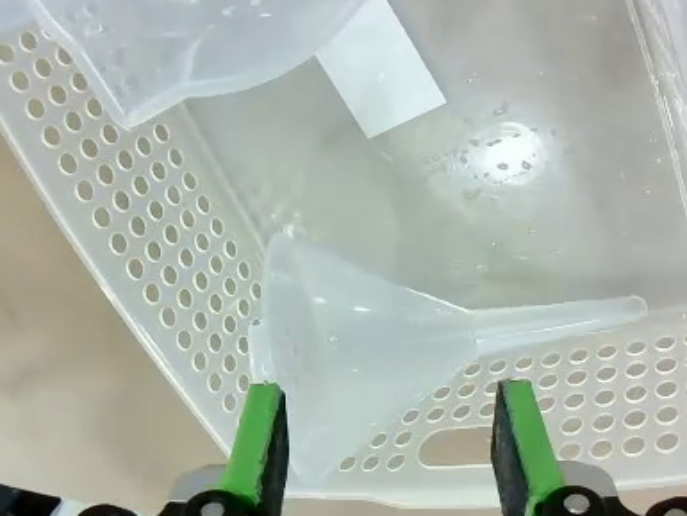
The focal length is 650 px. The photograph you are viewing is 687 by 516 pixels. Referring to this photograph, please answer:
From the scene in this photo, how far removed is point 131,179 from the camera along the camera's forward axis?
24.7 cm

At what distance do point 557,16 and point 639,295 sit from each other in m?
0.116

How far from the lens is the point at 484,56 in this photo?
212mm

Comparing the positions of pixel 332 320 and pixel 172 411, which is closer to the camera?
pixel 332 320

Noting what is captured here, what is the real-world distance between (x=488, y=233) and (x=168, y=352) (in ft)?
0.444

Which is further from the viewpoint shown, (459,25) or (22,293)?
(22,293)

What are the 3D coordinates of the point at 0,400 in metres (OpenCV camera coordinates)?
(-0.316, 0.131, 0.528)

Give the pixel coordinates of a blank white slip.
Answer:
(379, 86)

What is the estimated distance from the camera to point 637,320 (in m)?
0.248

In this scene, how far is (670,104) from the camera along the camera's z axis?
19.5 centimetres

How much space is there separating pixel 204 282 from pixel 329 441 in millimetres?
86

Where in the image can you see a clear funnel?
(364, 332)

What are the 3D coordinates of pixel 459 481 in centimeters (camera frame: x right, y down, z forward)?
(4.3, 8.5, 23.2)

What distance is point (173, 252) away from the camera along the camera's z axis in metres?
0.261

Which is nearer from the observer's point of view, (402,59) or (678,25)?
(678,25)

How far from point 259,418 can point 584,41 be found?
0.157 m

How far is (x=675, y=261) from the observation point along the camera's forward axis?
22.7cm

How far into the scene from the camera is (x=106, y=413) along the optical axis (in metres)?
0.456

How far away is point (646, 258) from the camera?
23.2 cm
